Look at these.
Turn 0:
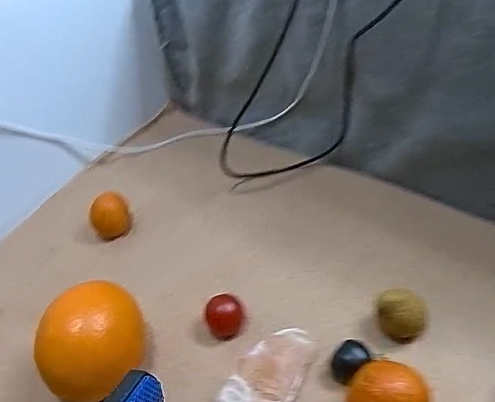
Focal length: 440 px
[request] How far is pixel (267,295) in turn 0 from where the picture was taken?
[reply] Approx. 10.9 in
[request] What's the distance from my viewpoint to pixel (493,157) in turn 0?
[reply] Approx. 10.3 in
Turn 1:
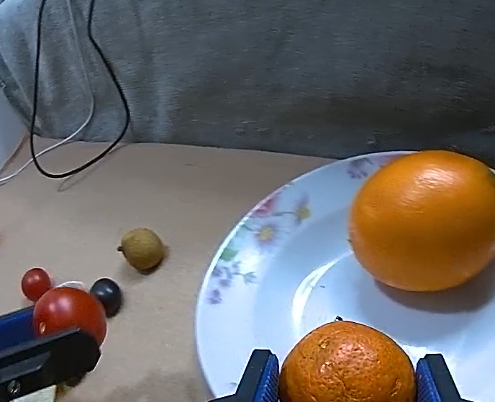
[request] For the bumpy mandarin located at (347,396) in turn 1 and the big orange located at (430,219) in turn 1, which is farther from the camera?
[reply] The big orange
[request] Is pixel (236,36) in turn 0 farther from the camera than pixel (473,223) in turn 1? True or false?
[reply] True
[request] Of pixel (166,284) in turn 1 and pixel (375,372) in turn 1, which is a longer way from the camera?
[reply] Pixel (166,284) in turn 1
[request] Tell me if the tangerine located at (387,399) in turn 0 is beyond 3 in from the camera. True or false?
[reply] True
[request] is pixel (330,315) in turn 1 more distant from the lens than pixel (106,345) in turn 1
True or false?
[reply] False
